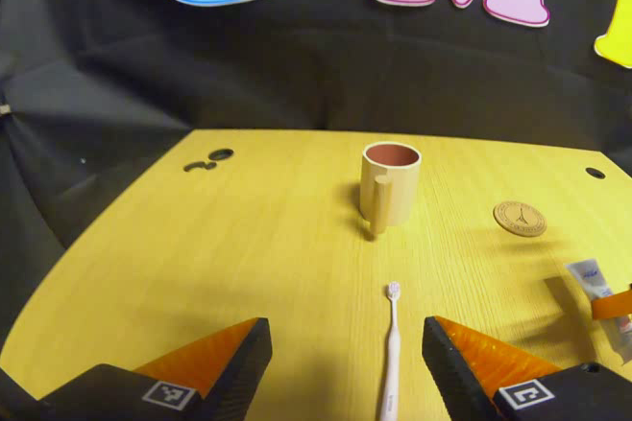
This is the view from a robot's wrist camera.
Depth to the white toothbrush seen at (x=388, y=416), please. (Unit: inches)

7.1 in

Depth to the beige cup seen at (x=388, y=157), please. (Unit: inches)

17.2 in

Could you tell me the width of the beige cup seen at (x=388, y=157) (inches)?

2.9 in

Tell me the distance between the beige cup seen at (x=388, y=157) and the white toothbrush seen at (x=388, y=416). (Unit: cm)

36.7 cm

